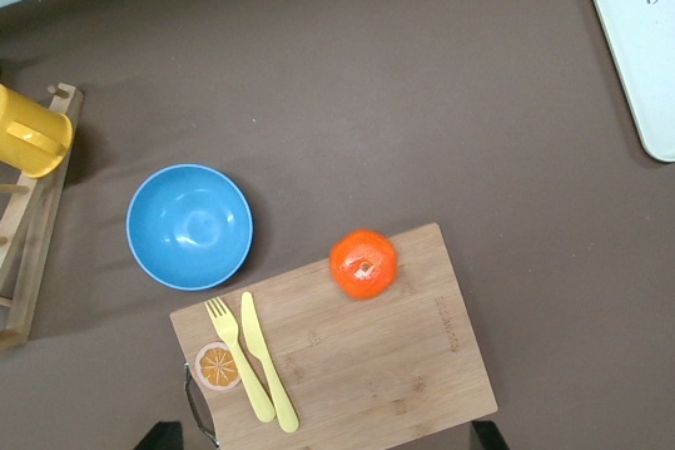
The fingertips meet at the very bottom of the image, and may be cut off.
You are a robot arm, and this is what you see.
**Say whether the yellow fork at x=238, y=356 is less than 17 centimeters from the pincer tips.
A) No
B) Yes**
A

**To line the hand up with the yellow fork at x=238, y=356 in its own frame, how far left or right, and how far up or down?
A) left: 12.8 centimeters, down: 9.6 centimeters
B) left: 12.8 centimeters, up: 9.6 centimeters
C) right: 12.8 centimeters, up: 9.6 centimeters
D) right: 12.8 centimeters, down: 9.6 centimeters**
A

